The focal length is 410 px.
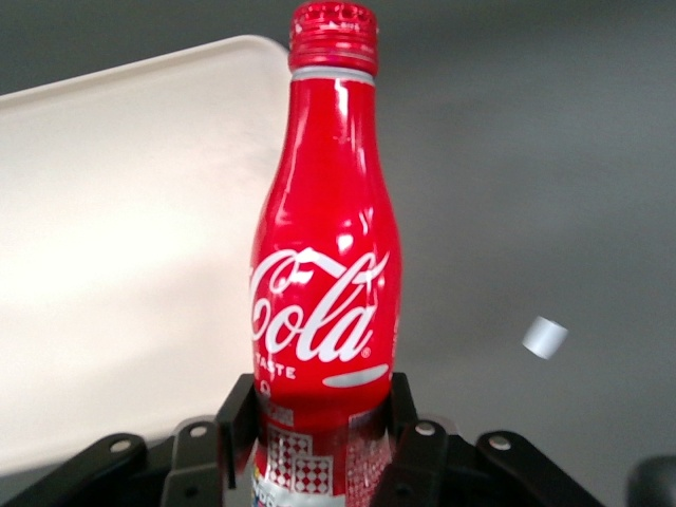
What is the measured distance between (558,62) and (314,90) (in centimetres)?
25.5

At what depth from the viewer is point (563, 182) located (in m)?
0.307

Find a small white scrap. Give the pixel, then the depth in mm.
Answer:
[544,338], 329 mm

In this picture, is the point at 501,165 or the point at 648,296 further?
the point at 648,296

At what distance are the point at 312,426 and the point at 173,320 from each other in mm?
226

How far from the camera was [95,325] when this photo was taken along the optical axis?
1.020 feet

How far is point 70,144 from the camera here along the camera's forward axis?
28.8cm

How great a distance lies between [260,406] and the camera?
0.437ft

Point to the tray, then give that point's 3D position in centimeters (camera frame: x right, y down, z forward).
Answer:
(117, 255), at (-17.0, 0.1, 30.5)

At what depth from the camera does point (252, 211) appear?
0.301 meters

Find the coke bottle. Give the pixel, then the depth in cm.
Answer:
(324, 274), 11.4 cm

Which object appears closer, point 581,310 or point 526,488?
point 526,488

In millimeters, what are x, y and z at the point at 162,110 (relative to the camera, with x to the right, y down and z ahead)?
(-128, -102, 287)

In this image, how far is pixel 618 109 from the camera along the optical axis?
0.299m

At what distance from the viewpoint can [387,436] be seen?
5.46 inches

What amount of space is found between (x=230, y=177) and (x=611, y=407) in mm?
366

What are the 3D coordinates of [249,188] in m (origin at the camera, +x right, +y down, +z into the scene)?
(-0.068, -0.048, 0.298)

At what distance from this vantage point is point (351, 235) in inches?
4.53

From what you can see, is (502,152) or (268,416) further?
(502,152)

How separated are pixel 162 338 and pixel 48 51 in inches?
8.58
